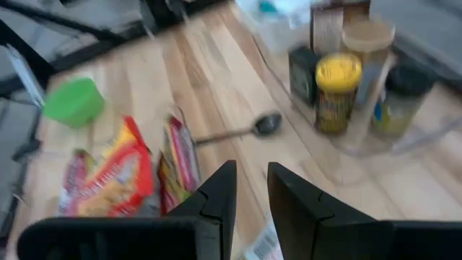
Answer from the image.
<question>The metal spoon is how far from the camera? Answer in centimeters. Number only.</question>
<answer>36.9</answer>
<question>Quick one: is the metal spoon leftward of the tool tip? Answer yes or no.</question>
<answer>no</answer>
